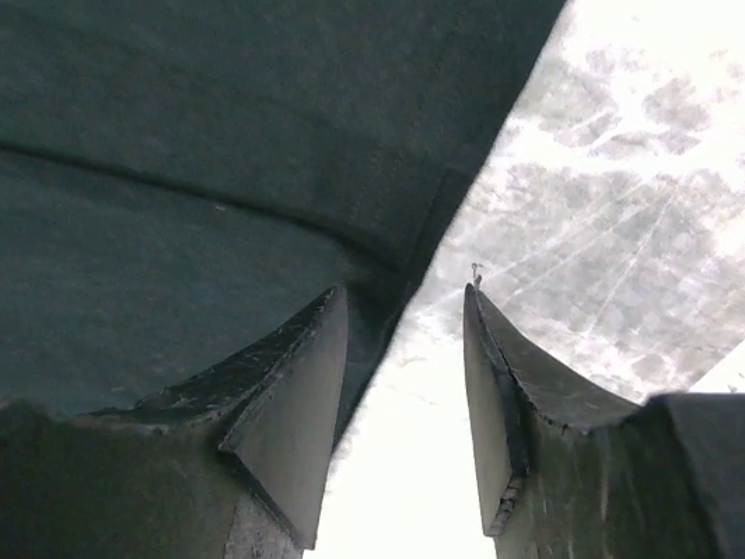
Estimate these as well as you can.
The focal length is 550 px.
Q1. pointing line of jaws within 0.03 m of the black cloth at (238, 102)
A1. No

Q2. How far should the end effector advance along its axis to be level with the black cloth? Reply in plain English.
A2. 0.037 m in the pointing direction.

